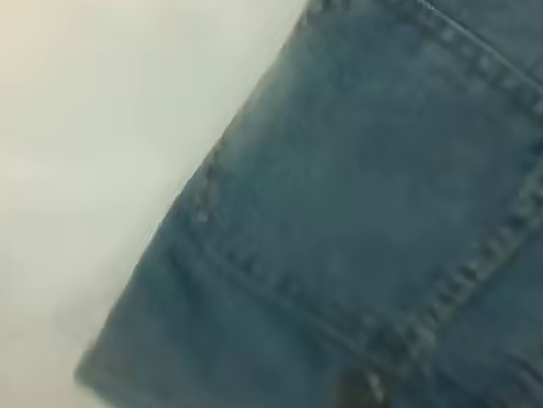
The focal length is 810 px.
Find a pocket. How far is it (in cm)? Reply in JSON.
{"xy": [392, 160], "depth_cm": 31.0}
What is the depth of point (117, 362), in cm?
33.4
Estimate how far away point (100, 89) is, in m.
0.329
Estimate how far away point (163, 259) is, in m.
0.328
